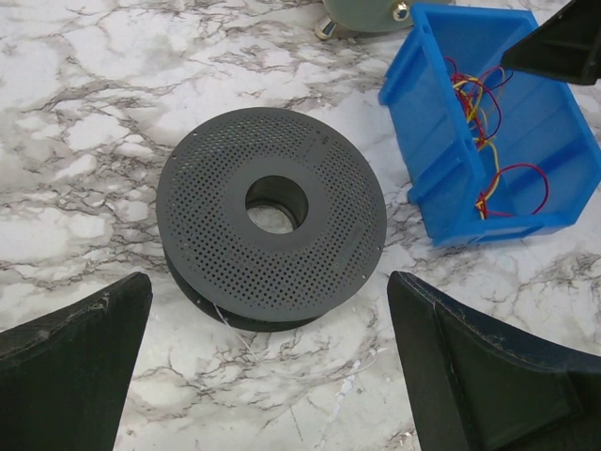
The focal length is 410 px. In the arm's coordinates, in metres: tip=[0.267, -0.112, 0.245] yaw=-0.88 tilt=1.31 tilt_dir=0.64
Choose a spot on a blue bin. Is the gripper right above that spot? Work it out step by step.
Blue bin: pixel (546, 138)
Going straight down, the gripper lands at: (225, 360)
Gap right in the image ≈ 0.320 m
Gap up in the image ≈ 0.224 m
Image right, in the arm's axes = (cos(yaw), sin(yaw)) = (cos(-0.88), sin(-0.88)) = (0.637, -0.771)
Image up, in the arm's axes = (-sin(yaw), cos(yaw)) = (0.771, 0.637)
Move = gap right × image right + gap up × image up = 0.320 × (0.637, -0.771) + 0.224 × (0.771, 0.637) = (0.377, -0.104) m
Goal = tip + move = (0.267, -0.112) + (0.377, -0.104) = (0.644, -0.216) m
Distance to move = √(0.377² + (-0.104)²) = 0.391 m
Lined up (within 0.02 m)? 0.391 ≥ 0.02, so no
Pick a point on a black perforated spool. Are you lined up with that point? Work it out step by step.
Black perforated spool: pixel (263, 155)
Going straight down, the gripper lands at: (225, 360)
Gap right in the image ≈ 0.018 m
Gap up in the image ≈ 0.167 m
Image right, in the arm's axes = (cos(yaw), sin(yaw)) = (cos(-0.88), sin(-0.88)) = (0.637, -0.771)
Image up, in the arm's axes = (-sin(yaw), cos(yaw)) = (0.771, 0.637)
Move = gap right × image right + gap up × image up = 0.018 × (0.637, -0.771) + 0.167 × (0.771, 0.637) = (0.140, 0.093) m
Goal = tip + move = (0.267, -0.112) + (0.140, 0.093) = (0.407, -0.019) m
Distance to move = √(0.140² + 0.093²) = 0.168 m
Lined up (within 0.02 m)? 0.168 ≥ 0.02, so no
